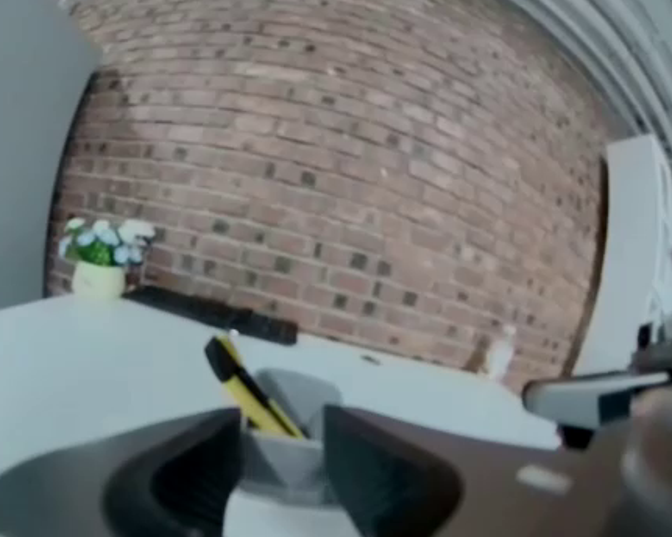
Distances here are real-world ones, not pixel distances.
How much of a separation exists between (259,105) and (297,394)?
0.674 metres

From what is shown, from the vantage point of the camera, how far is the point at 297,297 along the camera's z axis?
0.598 metres

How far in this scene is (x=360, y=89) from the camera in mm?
597

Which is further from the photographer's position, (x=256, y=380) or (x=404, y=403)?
(x=404, y=403)

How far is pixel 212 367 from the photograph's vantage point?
13.6cm

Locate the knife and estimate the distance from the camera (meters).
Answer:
[247, 386], 0.149 meters

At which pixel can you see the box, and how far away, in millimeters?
(303, 416), 207 millimeters

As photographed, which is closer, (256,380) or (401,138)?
(256,380)

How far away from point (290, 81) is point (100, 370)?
766 mm

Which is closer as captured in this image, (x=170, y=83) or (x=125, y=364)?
(x=125, y=364)

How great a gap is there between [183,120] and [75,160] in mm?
401

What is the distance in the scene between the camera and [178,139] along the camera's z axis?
508 mm

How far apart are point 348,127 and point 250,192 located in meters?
0.313

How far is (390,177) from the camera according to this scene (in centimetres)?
62.6

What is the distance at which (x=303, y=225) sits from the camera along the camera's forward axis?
590 millimetres

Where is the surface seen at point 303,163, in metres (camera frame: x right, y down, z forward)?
(-0.075, -0.270, 0.579)

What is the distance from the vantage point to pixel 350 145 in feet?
1.969

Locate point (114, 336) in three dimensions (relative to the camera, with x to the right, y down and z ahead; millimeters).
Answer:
(-347, 104, 259)

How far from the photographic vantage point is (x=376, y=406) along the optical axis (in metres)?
0.356
